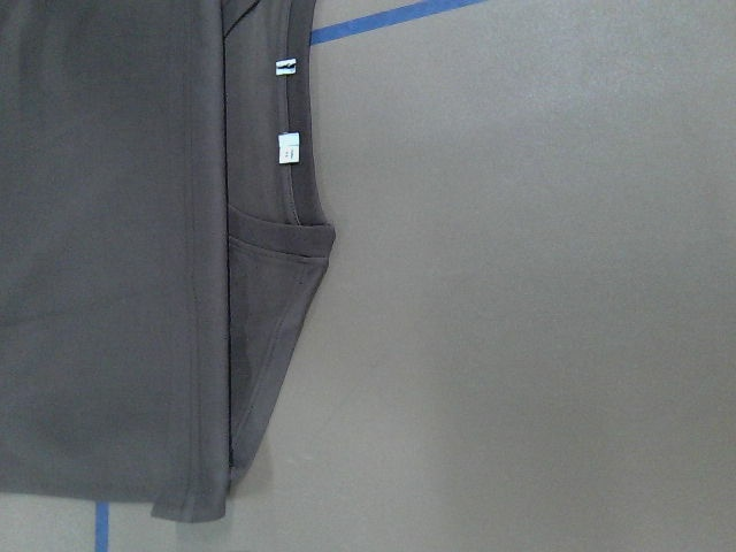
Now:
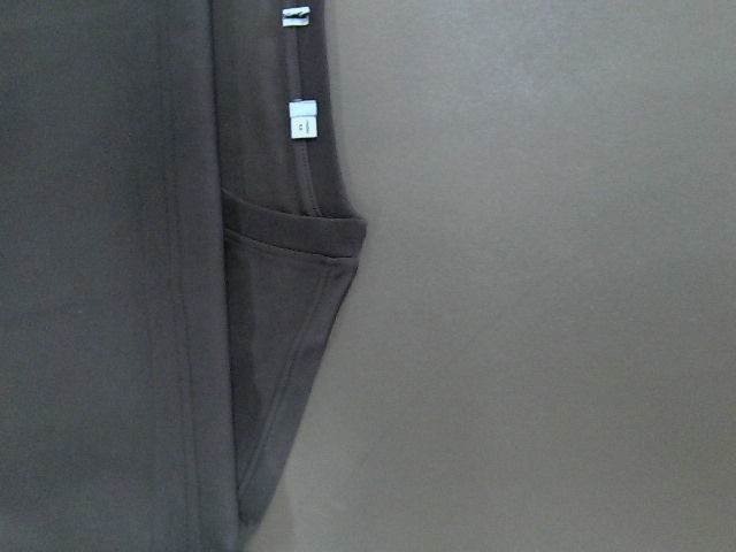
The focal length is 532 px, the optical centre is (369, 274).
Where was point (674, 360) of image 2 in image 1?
[581, 342]
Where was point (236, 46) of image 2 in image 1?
[241, 92]
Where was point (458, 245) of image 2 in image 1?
[406, 247]
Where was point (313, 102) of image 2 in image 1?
[296, 134]
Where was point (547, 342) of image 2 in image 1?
[476, 326]
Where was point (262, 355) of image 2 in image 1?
[253, 335]
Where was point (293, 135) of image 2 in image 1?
[281, 160]
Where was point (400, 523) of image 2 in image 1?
[354, 472]
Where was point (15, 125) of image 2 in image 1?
[81, 159]
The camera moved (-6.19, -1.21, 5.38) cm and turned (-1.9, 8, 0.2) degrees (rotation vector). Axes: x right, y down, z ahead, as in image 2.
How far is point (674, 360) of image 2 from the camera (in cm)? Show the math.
Same point in image 1: (581, 342)
Lens distortion: small
Without the rotation = (581, 342) rotated by (1.9, -8, -0.2) degrees = (499, 321)
Disparity in x = 499 - 674 = -175 px
Pixels from centre = 499 - 369 = 130 px
Depth = (focal length × move right - pixels from centre × move ahead) / disparity = (532 × (-6.19) - 130 × 5.38) / (-175) = (-3293.08 - 699.4) / (-175) = -3992.48 / (-175) = 22.8 cm
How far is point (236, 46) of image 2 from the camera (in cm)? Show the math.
Same point in image 1: (241, 92)
Lens distortion: small
Without the rotation = (241, 92) rotated by (1.9, -8, -0.2) degrees = (156, 64)
Disparity in x = 156 - 236 = -80 px
Pixels from centre = 156 - 369 = -213 px
Depth = (focal length × move right - pixels from centre × move ahead) / disparity = (532 × (-6.19) - (-213) × 5.38) / (-80) = (-3293.08 - (-1145.94)) / (-80) = -2147.14 / (-80) = 26.8 cm
